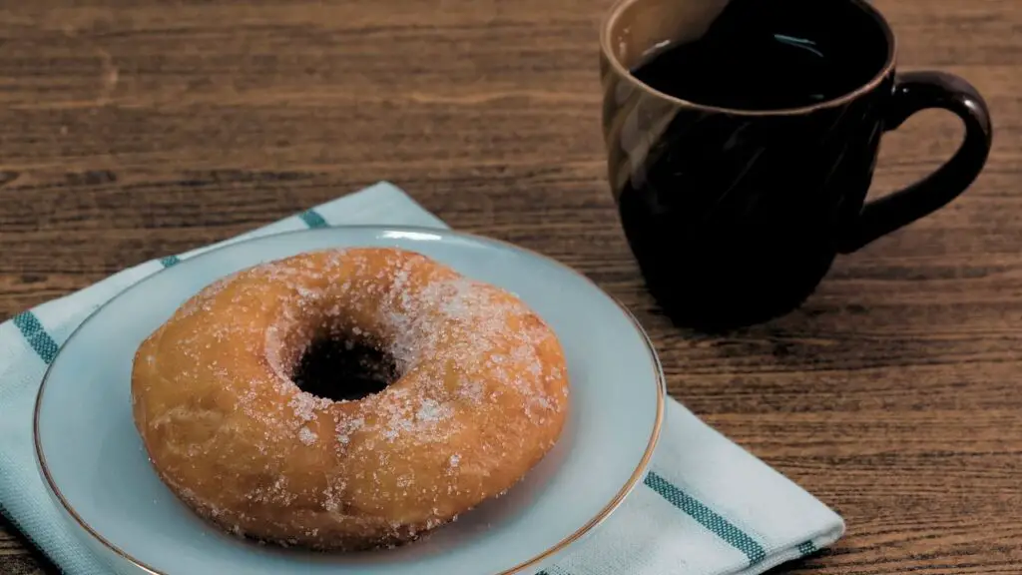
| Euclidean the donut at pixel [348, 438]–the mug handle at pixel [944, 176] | 187 millimetres |
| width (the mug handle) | 28 millimetres |
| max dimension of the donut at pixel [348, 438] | 99 millimetres |
